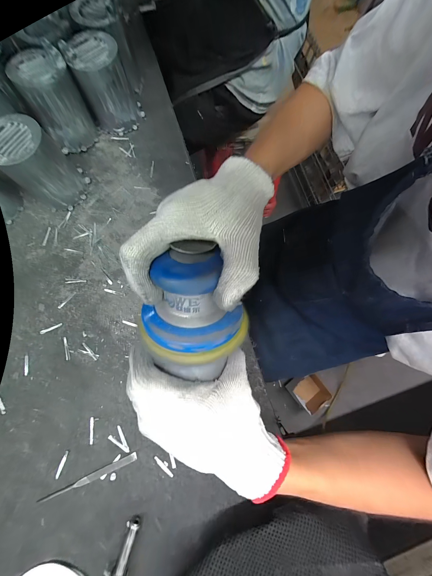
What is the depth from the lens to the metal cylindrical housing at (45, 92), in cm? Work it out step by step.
Edges: (24, 49), (90, 147)
Actual span across the view ≈ 21.0 cm
Span in pixels = √((90 − 24)² + (147 − 49)²) = 118 px
Focal length ≈ 220 px
Depth = focal length × actual span ÷ span in pixels = 220 × 21.0 ÷ 118 = 39.2 cm
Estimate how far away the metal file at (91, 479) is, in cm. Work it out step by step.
Edges: (39, 502), (136, 454)
Actual span across the view ≈ 15.2 cm
Span in pixels = √((136 − 39)² + (502 − 454)²) = 108 px
Depth = focal length × actual span ÷ span in pixels = 220 × 15.2 ÷ 108 = 31.0 cm
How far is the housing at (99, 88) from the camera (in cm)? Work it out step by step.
Edges: (80, 31), (131, 130)
Actual span across the view ≈ 20.4 cm
Span in pixels = √((131 − 80)² + (130 − 31)²) = 111 px
Depth = focal length × actual span ÷ span in pixels = 220 × 20.4 ÷ 111 = 40.4 cm
